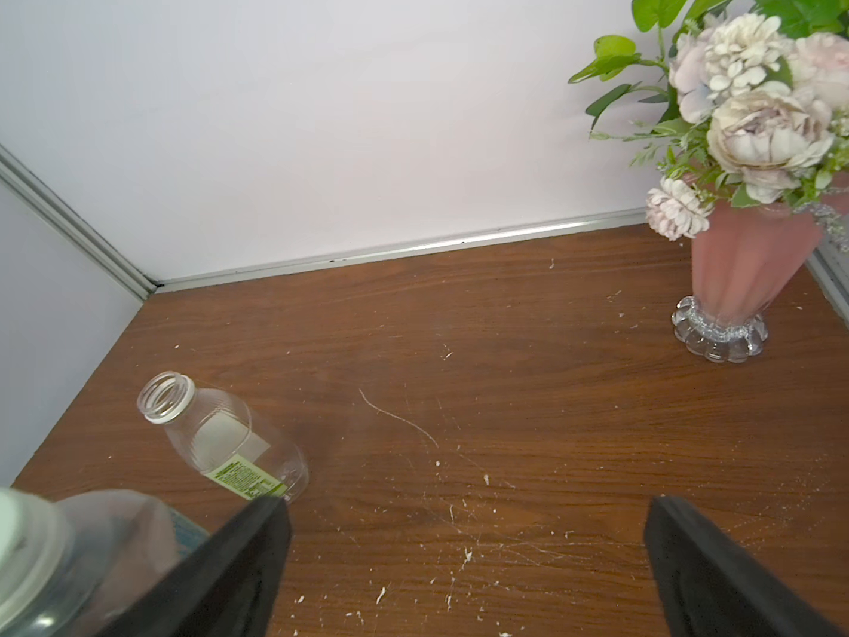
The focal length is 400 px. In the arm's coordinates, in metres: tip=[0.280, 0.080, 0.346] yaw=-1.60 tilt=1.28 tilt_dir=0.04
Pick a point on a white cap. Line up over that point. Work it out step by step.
White cap: at (17, 534)
Spot straight below the gripper: below the image
Error right in the image ≈ -0.157 m
Error up in the image ≈ 0.010 m
Image right, in the arm's axes = (cos(yaw), sin(yaw)) = (cos(-1.60), sin(-1.60)) = (-0.029, -1.000)
Image up, in the arm's axes = (-sin(yaw), cos(yaw)) = (1.000, -0.029)
Move = error right × image right + error up × image up = -0.157 × (-0.029, -1.000) + 0.010 × (1.000, -0.029) = (0.015, 0.157) m
New position = tip + move = (0.280, 0.080) + (0.015, 0.157) = (0.295, 0.237) m
Length of the move = √(0.015² + 0.157²) = 0.158 m
Lined up before moving (within 0.02 m)? 0.158 ≥ 0.02, so no
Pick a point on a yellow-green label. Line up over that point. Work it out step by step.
Yellow-green label: at (236, 474)
Spot straight below the gripper: below the image
Error right in the image ≈ -0.279 m
Error up in the image ≈ 0.134 m
Image right, in the arm's axes = (cos(yaw), sin(yaw)) = (cos(-1.60), sin(-1.60)) = (-0.029, -1.000)
Image up, in the arm's axes = (-sin(yaw), cos(yaw)) = (1.000, -0.029)
Move = error right × image right + error up × image up = -0.279 × (-0.029, -1.000) + 0.134 × (1.000, -0.029) = (0.142, 0.275) m
New position = tip + move = (0.280, 0.080) + (0.142, 0.275) = (0.422, 0.355) m
Length of the move = √(0.142² + 0.275²) = 0.309 m
Lined up before moving (within 0.02 m)? 0.309 ≥ 0.02, so no
